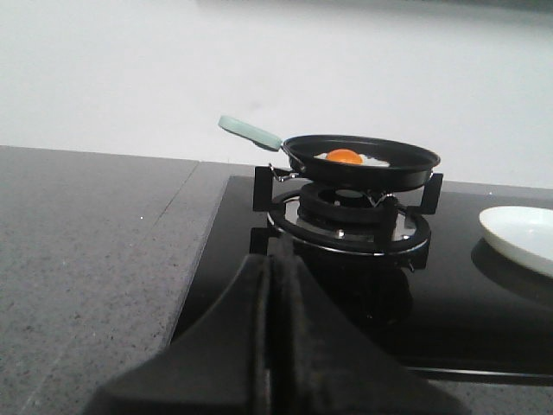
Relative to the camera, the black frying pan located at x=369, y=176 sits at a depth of 0.384 meters.
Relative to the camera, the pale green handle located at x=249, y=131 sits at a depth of 0.387 meters.
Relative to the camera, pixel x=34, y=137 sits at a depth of 0.726 meters.
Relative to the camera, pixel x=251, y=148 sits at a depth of 0.740 meters.
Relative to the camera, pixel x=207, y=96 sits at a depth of 0.707 meters.
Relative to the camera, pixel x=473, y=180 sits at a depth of 0.767 meters.
